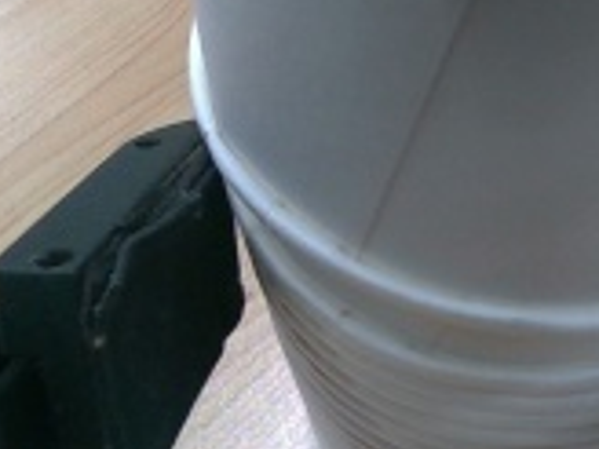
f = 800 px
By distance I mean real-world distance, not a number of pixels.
(1) Compute the norm of the vector from pixel (x=239, y=96) to pixel (x=115, y=279). Tell me briefly.
Solution: Roughly 2.2 cm.
(2) Give the depth of the topmost cup seen at (x=553, y=16) relative to the camera. Answer in a sentence.
Solution: Its depth is about 4.5 cm.
(3) What depth does the camera see pixel (x=589, y=246) at? Answer in a sentence.
Solution: The depth is 5.8 cm.
